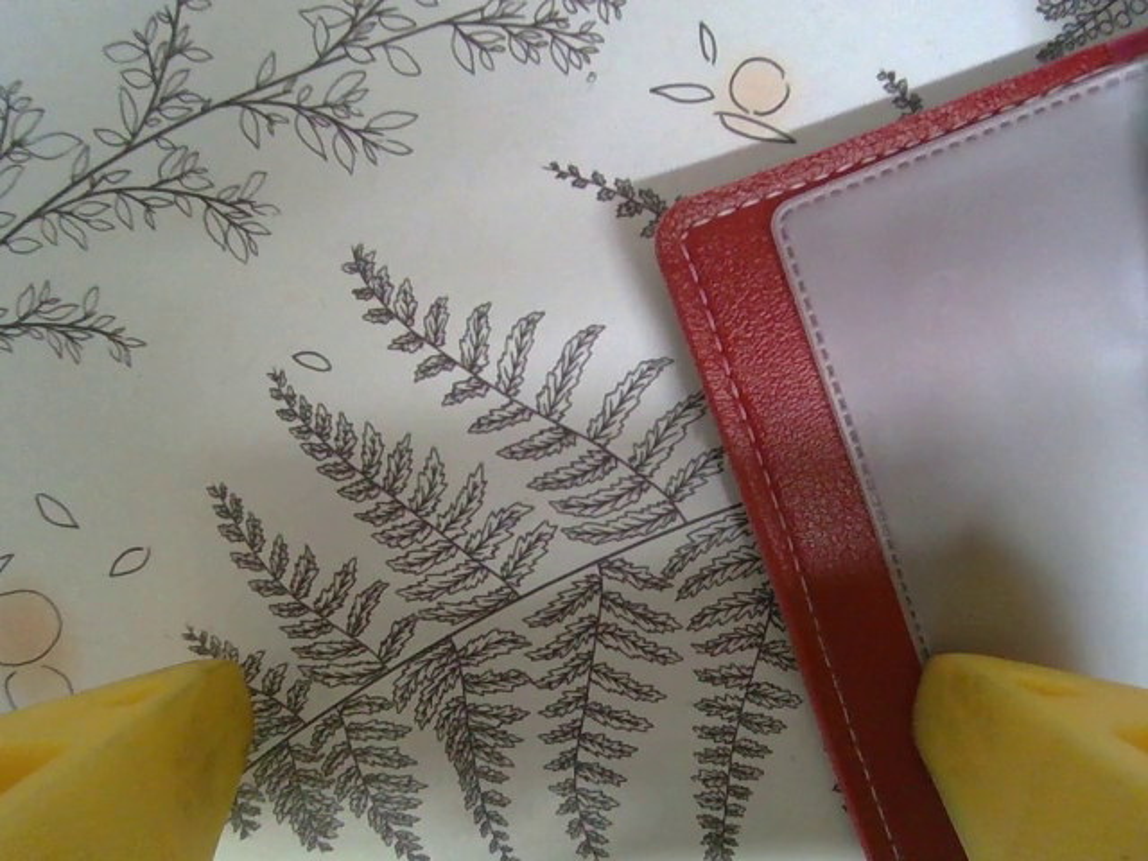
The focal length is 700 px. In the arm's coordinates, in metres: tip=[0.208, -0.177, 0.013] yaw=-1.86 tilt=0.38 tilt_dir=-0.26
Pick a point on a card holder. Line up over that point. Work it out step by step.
Card holder: pixel (763, 451)
Spot straight below the gripper: (593, 678)
Offset right in the image ≈ 0.022 m
Offset up in the image ≈ 0.032 m
Image right, in the arm's axes = (cos(yaw), sin(yaw)) = (cos(-1.86), sin(-1.86)) = (-0.285, -0.958)
Image up, in the arm's axes = (-sin(yaw), cos(yaw)) = (0.958, -0.285)
Move = offset right × image right + offset up × image up = 0.022 × (-0.285, -0.958) + 0.032 × (0.958, -0.285) = (0.024, -0.030) m
Goal = tip + move = (0.208, -0.177) + (0.024, -0.030) = (0.232, -0.207) m
Distance to move = √(0.024² + (-0.030)²) = 0.038 m
Lined up before moving (within 0.02 m)? 0.038 ≥ 0.02, so no
